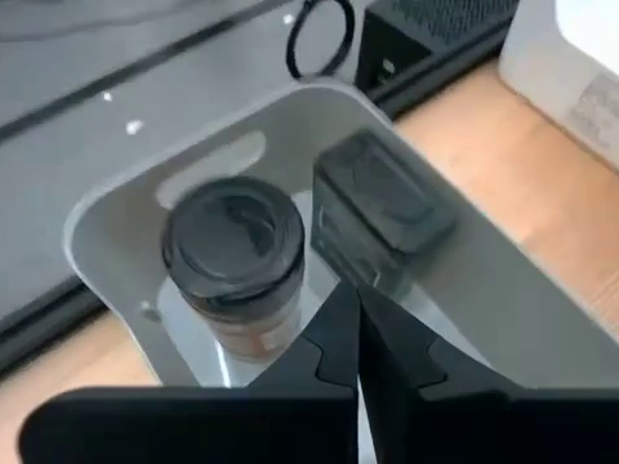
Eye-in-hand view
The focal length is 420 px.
Ranking the spot at (546, 364) and the spot at (30, 43) by distance from the camera, which comes out farther? Format: JSON
Answer:
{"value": "spot at (30, 43)"}
how far apart the round jar at (235, 262) and the boxy tin at (378, 212)
In centimetres, please. Format: JSON
Answer:
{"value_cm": 6.3}
Compared to the round jar at (235, 262), how much farther from the lens is the boxy tin at (378, 212) (centimetres)? Format: JSON
Answer:
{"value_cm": 4.0}
Pick the farther one: the spot at (58, 152) or the spot at (519, 333). Format: JSON
Answer:
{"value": "spot at (58, 152)"}
how far away is the spot at (546, 364) from the spot at (58, 152)
In centimetres, please. Format: JSON
Answer:
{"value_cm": 144.9}
